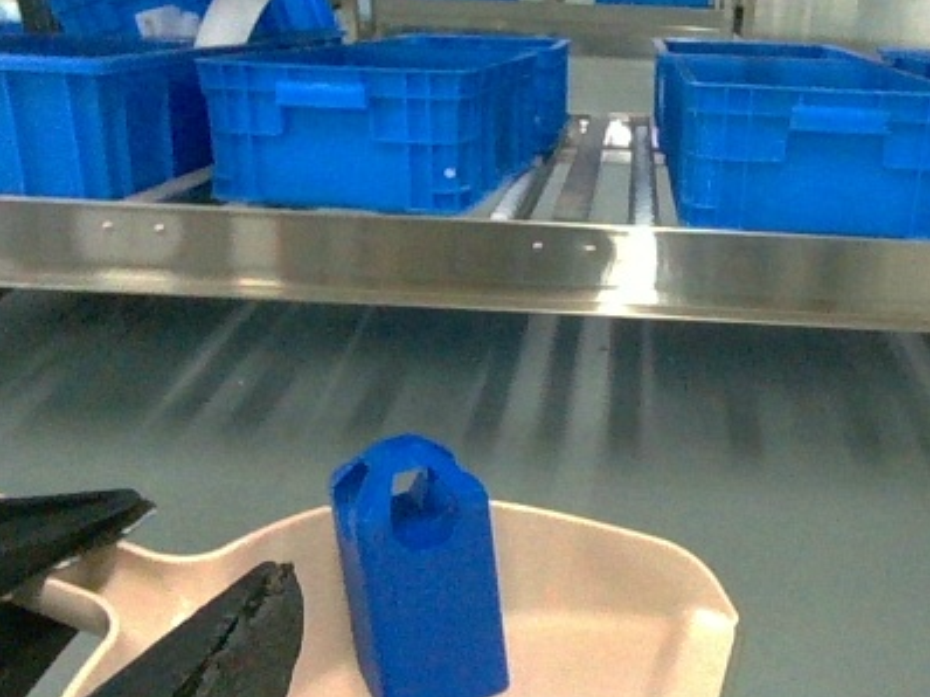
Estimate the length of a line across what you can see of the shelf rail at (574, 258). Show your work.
Physical size: about 9.7 cm
Edges: (572, 311), (577, 222)
Size in pixels = sqrt((577 - 572)^2 + (311 - 222)^2) = 89 px
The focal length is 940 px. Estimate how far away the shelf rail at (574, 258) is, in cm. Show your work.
Distance from the camera = focal length * physical size / size in pixels = 940 * 9.7 / 89 = 102.4 cm
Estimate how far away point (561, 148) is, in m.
1.623
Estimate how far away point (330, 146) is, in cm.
105.7
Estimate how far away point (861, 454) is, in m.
1.174
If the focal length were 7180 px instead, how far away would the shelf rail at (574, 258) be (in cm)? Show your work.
Distance from the camera = focal length * physical size / size in pixels = 7180 * 9.7 / 89 = 782.5 cm
